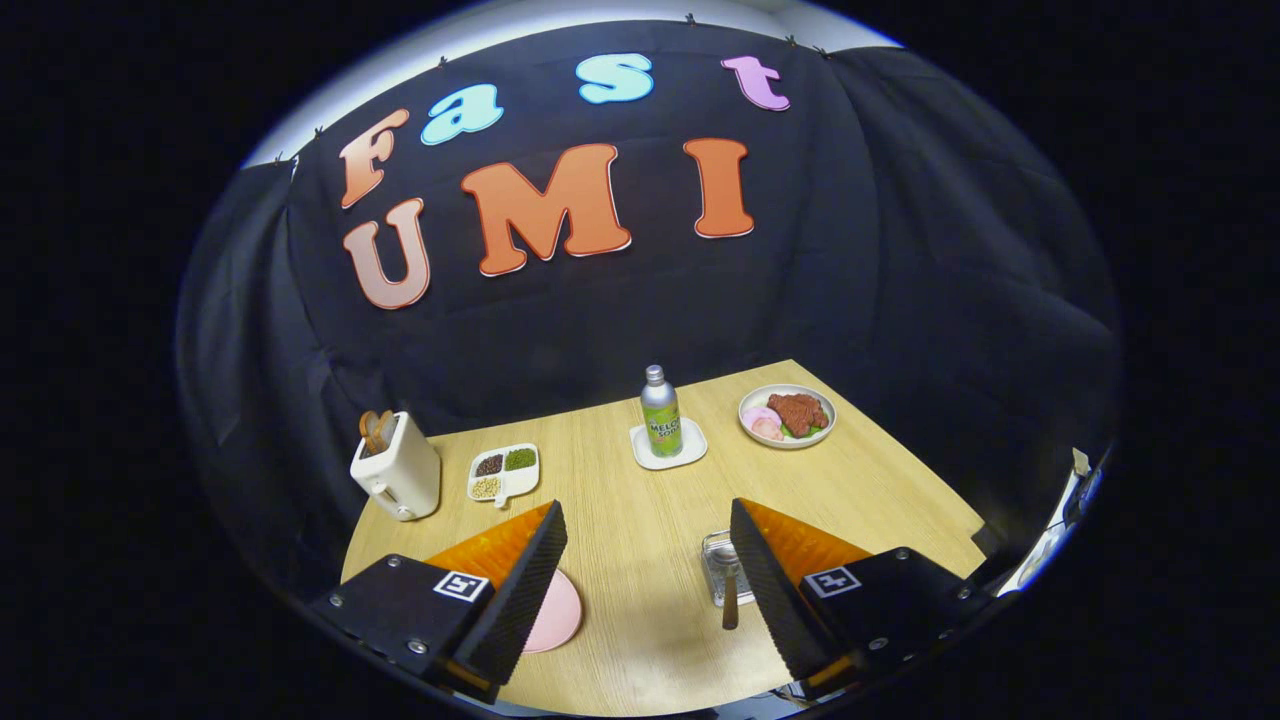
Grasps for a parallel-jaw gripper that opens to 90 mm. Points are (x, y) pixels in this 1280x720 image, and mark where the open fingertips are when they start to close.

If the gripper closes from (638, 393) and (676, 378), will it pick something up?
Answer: Yes

